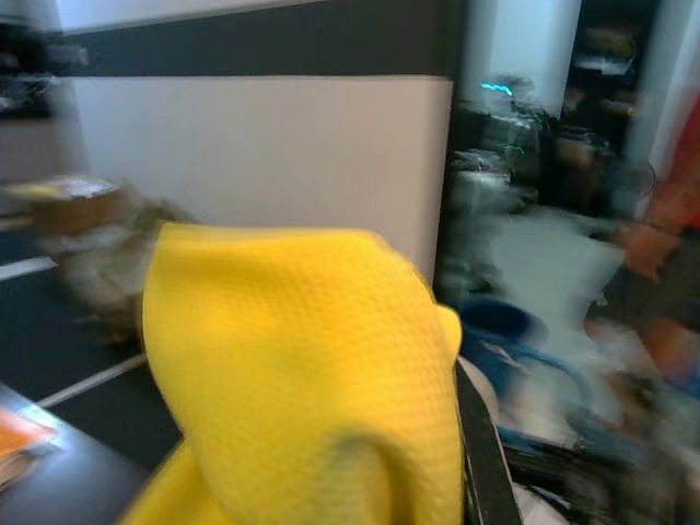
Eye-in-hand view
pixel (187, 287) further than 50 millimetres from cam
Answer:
Yep
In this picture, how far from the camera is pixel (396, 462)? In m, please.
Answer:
0.060 metres
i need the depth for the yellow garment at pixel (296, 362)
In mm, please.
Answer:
62 millimetres
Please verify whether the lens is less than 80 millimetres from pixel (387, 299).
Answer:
Yep
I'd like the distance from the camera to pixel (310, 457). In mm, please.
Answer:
60 millimetres
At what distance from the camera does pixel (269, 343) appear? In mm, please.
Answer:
64 millimetres
